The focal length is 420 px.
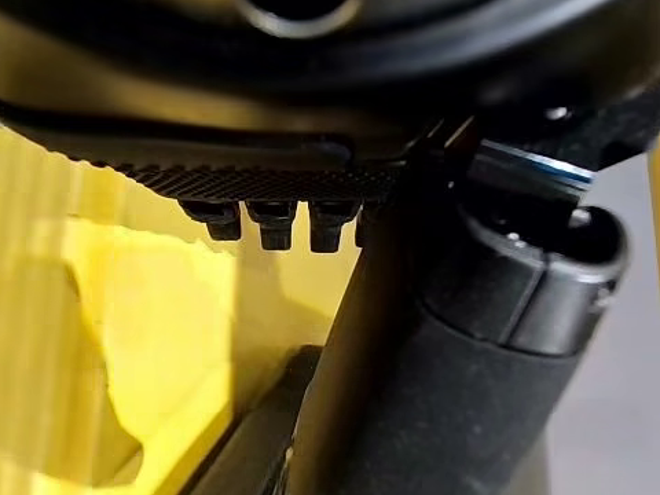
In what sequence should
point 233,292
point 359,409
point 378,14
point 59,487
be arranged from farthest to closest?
1. point 233,292
2. point 59,487
3. point 359,409
4. point 378,14

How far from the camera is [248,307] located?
269 millimetres

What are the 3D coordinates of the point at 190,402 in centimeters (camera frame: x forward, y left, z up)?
(20.5, 7.1, -7.9)

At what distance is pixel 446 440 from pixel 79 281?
141 millimetres

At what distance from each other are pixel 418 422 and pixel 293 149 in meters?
0.045

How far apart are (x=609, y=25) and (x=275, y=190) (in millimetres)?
58

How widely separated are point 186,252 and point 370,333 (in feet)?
0.544

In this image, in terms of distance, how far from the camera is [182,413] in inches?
7.78

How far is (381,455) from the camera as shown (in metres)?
0.066

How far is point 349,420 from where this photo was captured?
0.068 metres

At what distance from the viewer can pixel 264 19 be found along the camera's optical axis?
46 millimetres

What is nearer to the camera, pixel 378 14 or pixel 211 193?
pixel 378 14

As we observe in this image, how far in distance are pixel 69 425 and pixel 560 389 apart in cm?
15.5

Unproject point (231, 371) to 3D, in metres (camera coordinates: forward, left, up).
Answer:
(0.245, 0.059, -0.075)

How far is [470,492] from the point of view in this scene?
6.4 centimetres

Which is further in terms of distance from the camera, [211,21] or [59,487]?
[59,487]

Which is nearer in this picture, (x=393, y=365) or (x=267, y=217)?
(x=393, y=365)

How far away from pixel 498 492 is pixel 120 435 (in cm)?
14.9

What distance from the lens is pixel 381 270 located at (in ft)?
0.216

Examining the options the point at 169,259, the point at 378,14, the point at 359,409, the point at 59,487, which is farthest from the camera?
the point at 169,259

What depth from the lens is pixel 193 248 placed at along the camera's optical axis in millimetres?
216

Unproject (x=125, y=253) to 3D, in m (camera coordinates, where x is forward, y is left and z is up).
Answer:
(0.170, 0.085, -0.003)

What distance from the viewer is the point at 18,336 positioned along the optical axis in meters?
0.147
